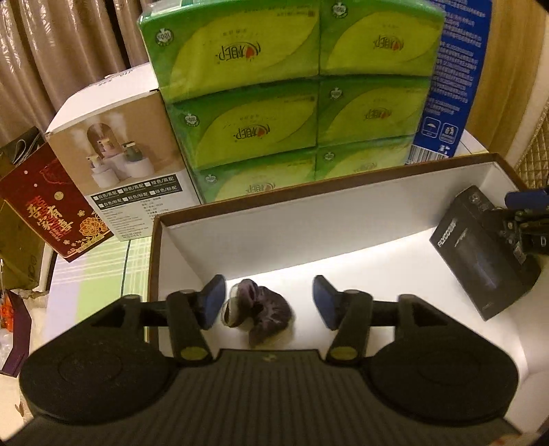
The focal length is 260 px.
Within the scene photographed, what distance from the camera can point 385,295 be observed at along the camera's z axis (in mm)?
234

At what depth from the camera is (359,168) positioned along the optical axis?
0.284 m

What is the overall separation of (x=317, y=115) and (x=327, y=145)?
0.040m

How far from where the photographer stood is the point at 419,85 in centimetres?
20.2

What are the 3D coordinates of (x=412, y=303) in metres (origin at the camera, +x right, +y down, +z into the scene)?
(0.054, 0.032, 0.083)

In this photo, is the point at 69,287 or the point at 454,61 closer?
the point at 454,61

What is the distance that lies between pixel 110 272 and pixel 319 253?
249 millimetres

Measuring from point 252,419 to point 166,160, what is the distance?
0.731 feet

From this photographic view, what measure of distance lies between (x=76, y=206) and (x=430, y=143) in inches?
17.54

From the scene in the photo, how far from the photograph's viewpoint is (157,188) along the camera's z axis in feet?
0.792

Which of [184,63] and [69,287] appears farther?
[69,287]

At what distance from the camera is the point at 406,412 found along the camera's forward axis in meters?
0.037

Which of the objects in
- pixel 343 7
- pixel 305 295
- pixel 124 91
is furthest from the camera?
pixel 305 295

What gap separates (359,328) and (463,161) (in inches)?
8.02

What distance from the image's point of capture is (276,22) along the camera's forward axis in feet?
0.470

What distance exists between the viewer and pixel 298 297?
23.8 cm

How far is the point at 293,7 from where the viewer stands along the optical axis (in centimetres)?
13.4

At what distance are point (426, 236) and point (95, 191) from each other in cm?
37.0

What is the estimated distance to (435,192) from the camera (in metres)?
0.206

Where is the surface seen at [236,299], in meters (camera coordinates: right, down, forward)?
(-0.029, 0.068, 0.210)

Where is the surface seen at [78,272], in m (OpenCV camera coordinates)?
(-0.259, 0.072, 0.269)

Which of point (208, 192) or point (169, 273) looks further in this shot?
point (208, 192)

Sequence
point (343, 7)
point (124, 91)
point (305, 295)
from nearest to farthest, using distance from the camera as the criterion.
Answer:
point (343, 7) < point (124, 91) < point (305, 295)
